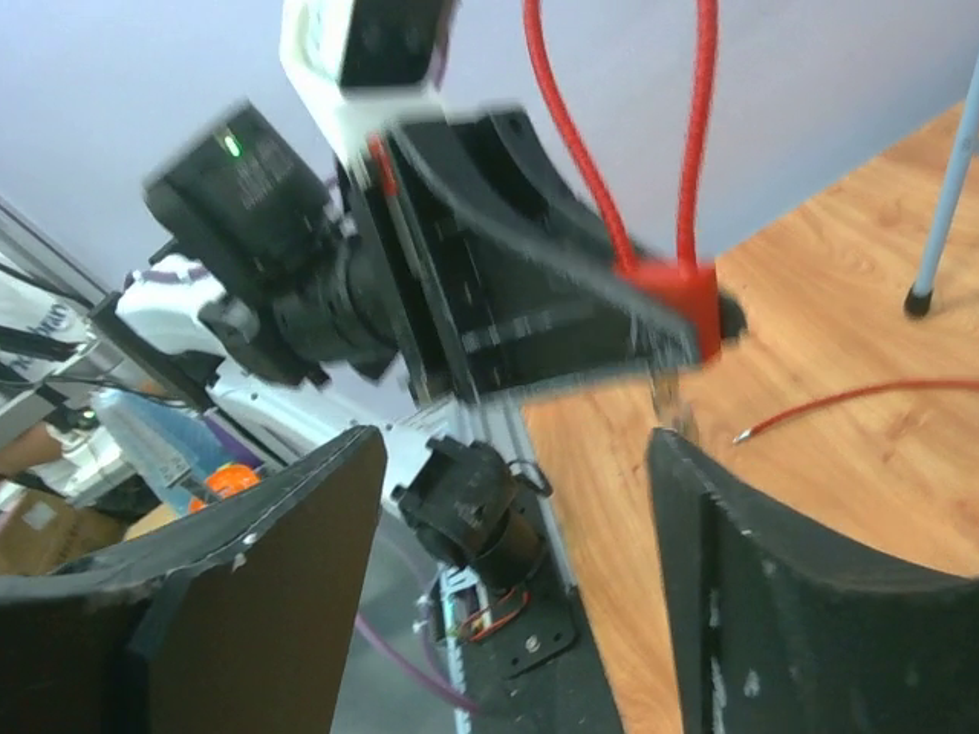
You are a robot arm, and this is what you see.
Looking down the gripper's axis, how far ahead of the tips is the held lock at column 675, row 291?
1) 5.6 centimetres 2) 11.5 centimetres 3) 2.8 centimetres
1) 5.6 centimetres
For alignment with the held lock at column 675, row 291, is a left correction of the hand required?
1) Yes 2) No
2) No
